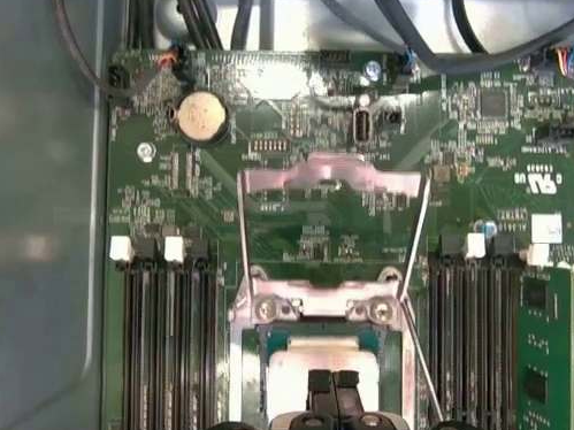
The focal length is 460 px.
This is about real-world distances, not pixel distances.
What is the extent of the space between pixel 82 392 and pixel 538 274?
0.589 ft

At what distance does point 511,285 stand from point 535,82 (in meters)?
0.087

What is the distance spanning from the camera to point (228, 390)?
18.6 centimetres

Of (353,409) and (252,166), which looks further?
(252,166)

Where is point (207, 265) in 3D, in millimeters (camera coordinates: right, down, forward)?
(-32, 20, 185)

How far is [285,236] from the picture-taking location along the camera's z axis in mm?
190

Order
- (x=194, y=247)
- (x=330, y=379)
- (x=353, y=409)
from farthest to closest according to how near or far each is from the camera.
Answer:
1. (x=194, y=247)
2. (x=330, y=379)
3. (x=353, y=409)

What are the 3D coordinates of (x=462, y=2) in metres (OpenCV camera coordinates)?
(0.078, -0.094, 0.197)

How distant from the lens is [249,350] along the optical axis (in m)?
0.186

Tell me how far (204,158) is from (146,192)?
0.028 m

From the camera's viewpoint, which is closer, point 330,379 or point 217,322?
point 330,379

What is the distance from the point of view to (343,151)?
189mm

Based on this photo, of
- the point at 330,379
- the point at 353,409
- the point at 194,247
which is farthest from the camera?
the point at 194,247

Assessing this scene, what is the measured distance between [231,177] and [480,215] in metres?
0.105

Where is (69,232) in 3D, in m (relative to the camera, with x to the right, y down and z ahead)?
(-0.079, 0.006, 0.168)

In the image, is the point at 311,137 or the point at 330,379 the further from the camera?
the point at 311,137

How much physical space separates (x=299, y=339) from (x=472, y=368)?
2.82 inches

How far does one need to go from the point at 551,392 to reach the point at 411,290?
6.1 cm

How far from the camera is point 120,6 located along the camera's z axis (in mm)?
205

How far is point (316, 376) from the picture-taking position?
0.502ft

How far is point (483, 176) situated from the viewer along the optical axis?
188mm

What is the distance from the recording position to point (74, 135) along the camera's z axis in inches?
6.74

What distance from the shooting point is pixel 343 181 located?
0.186 meters
